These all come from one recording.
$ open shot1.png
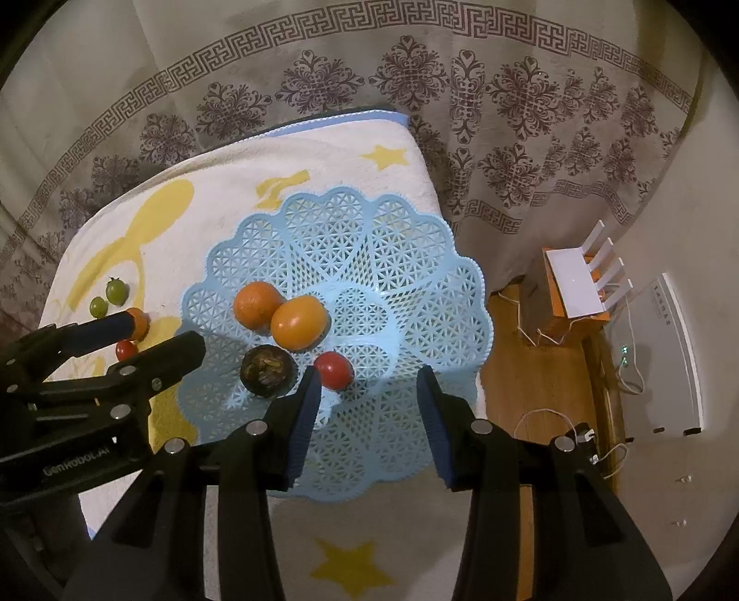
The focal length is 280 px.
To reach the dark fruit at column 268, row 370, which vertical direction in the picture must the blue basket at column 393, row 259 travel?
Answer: Down
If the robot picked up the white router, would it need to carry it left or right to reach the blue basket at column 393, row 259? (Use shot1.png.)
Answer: Left
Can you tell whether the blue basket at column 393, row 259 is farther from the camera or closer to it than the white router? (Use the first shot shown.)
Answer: Closer
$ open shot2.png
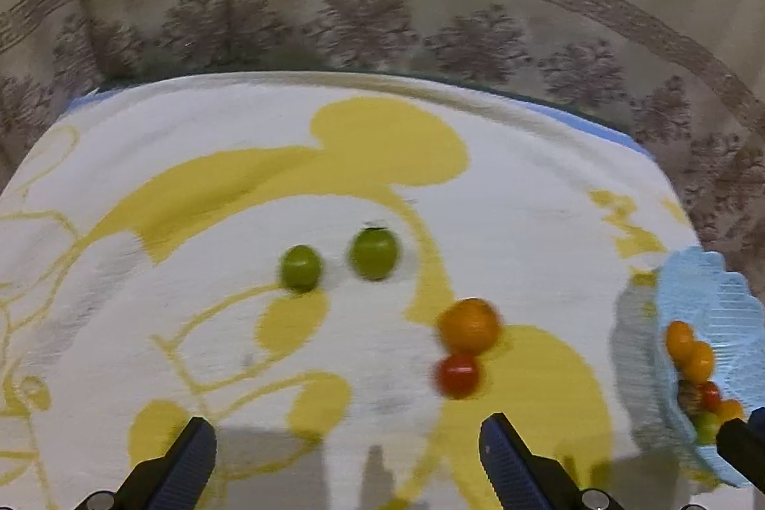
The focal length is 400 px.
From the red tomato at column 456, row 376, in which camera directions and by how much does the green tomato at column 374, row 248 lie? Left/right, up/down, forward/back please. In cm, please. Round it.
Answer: 5 centimetres left, 8 centimetres up, 3 centimetres forward
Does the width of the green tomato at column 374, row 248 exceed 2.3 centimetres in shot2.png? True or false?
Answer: True
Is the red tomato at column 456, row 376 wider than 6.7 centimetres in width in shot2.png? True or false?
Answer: False
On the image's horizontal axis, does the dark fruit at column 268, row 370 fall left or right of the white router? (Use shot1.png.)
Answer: Left
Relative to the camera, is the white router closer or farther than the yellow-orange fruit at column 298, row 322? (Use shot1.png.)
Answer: Farther
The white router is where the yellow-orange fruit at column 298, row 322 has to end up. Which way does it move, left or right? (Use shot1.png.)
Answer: Right
